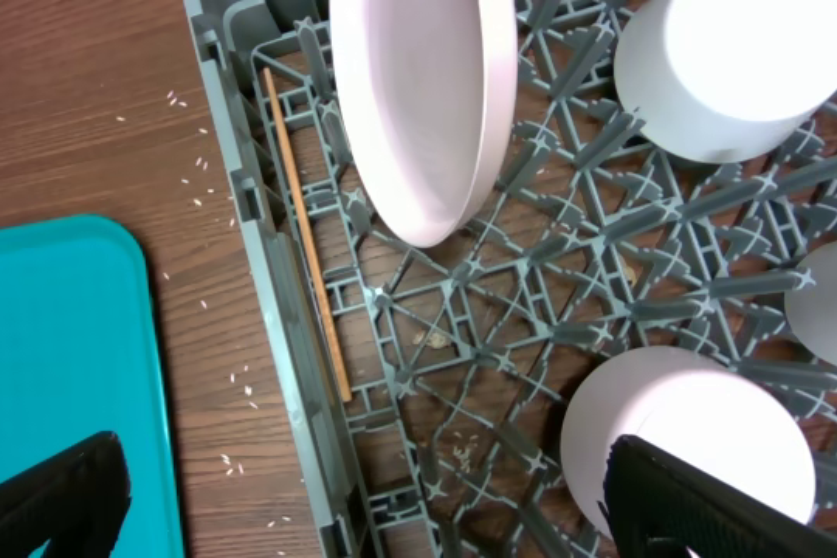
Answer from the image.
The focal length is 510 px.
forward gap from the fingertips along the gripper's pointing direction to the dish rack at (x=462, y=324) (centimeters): 22.4
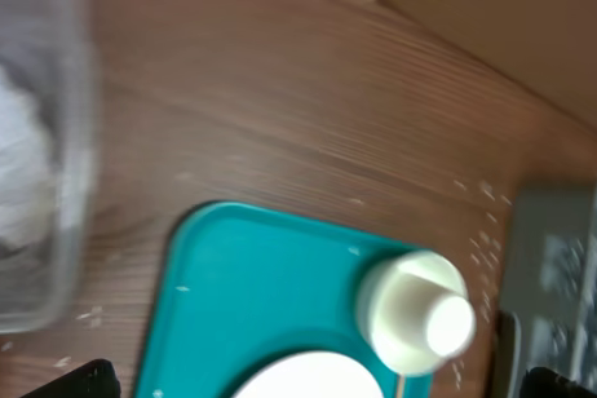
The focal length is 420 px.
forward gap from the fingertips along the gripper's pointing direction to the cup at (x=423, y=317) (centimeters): 22.5
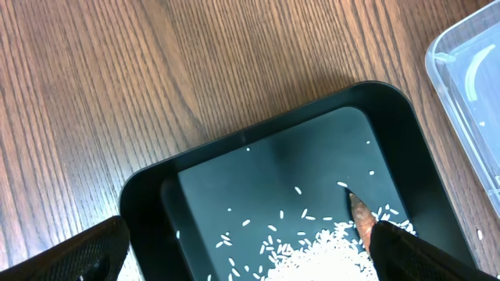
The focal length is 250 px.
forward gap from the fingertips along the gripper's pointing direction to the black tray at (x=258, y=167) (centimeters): 9.1
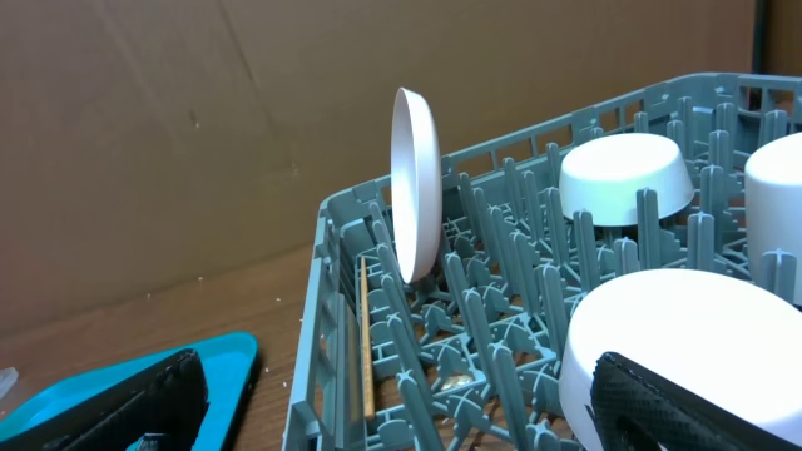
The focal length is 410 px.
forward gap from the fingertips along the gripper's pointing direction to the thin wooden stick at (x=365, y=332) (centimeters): 22.3
